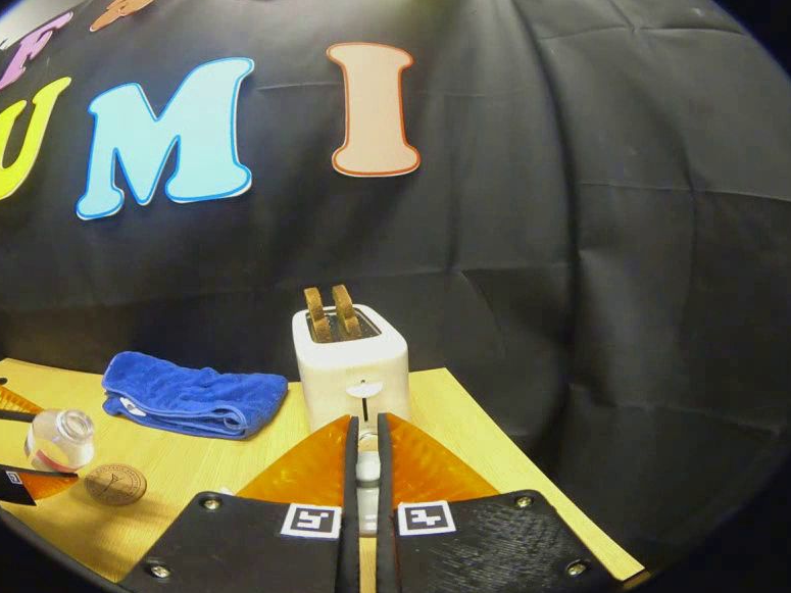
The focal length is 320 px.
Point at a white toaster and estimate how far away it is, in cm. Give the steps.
Position in the image: (350, 368)
Opposite edges: (300, 377), (407, 364)
Size in the image = √((407 - 300)² + (377 - 364)²) = 108 px
True size ≈ 12.1 cm
Depth = focal length × true size / size in the image = 320 × 12.1 / 108 = 35.9 cm
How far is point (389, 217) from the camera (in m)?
0.57
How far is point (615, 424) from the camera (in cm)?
36.5
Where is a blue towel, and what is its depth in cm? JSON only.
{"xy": [205, 402], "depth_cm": 43.9}
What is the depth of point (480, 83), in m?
0.53
